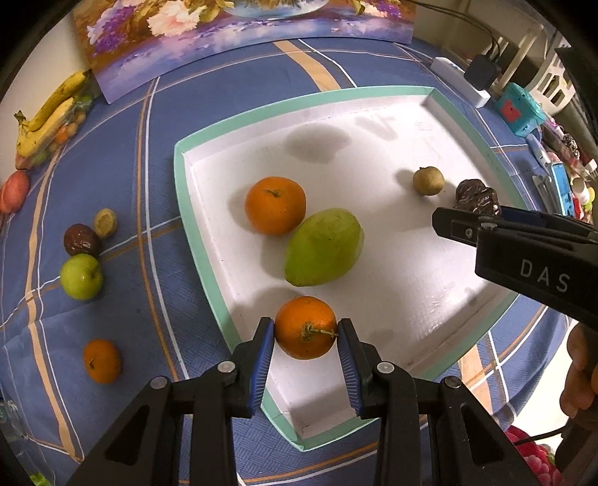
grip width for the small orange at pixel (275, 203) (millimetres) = 37
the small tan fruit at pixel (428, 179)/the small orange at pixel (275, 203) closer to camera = small orange
